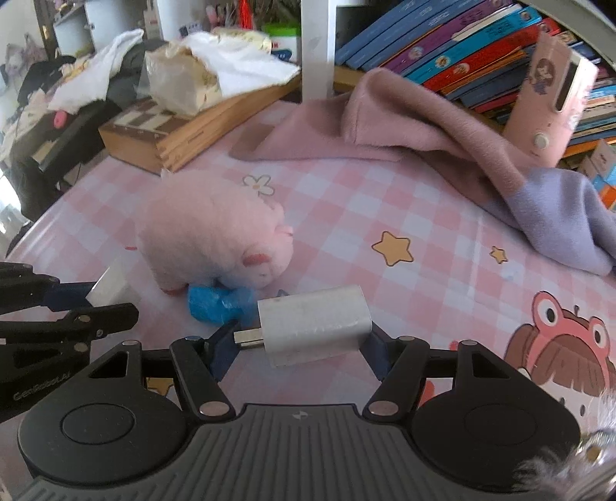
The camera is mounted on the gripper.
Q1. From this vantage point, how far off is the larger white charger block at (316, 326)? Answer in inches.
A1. Roughly 4.4 inches.

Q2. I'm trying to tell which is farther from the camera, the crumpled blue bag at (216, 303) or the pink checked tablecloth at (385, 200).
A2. Farther: the pink checked tablecloth

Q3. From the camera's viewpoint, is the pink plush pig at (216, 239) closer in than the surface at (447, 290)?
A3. Yes.

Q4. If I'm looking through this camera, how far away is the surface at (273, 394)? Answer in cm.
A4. Close to 16.2 centimetres.

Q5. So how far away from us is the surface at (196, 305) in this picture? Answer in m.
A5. It's 0.171 metres away.

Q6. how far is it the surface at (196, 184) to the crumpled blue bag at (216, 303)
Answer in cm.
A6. Close to 7.4 centimetres.

